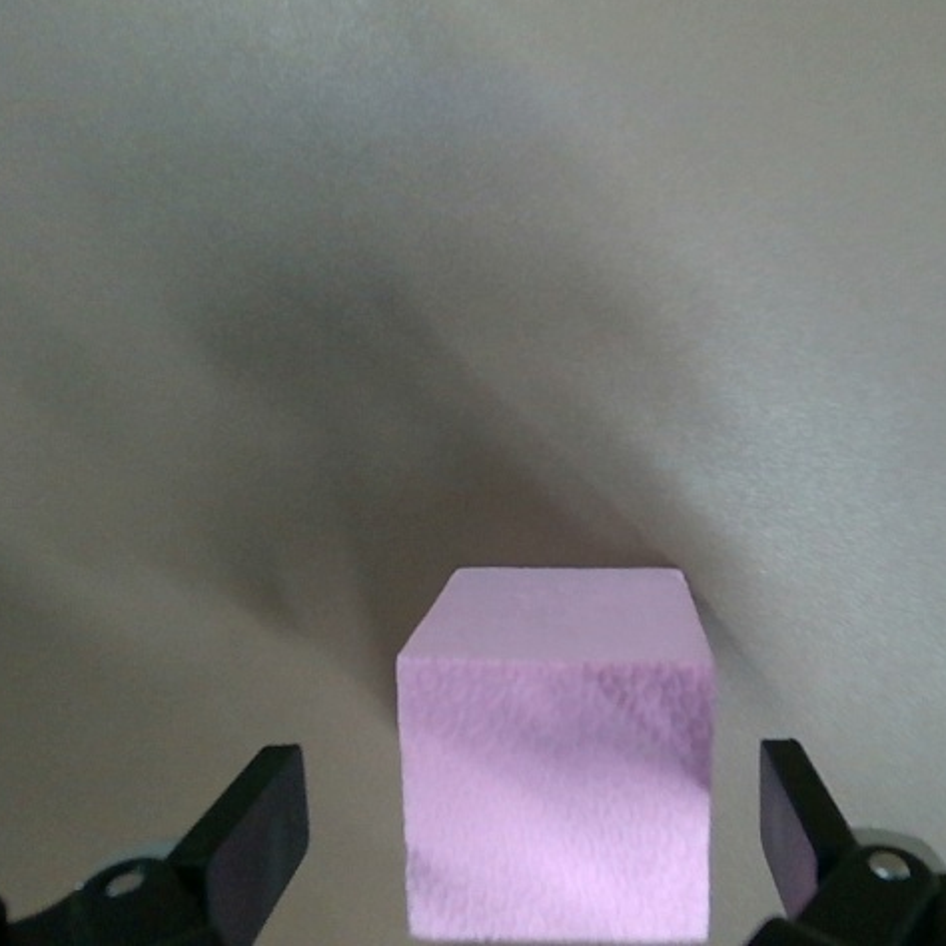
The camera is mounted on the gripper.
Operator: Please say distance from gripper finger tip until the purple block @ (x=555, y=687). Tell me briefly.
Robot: The fingertips are 1.4 inches from the purple block @ (x=555, y=687).
